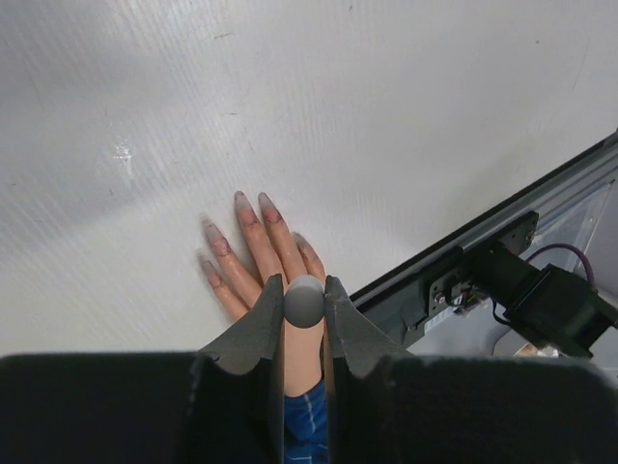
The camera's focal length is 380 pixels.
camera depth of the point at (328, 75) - 25 centimeters
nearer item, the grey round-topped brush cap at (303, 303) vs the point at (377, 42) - The grey round-topped brush cap at (303, 303)
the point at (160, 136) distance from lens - 21 centimeters
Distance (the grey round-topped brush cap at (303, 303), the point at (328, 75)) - 18 centimeters
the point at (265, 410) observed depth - 6 centimeters
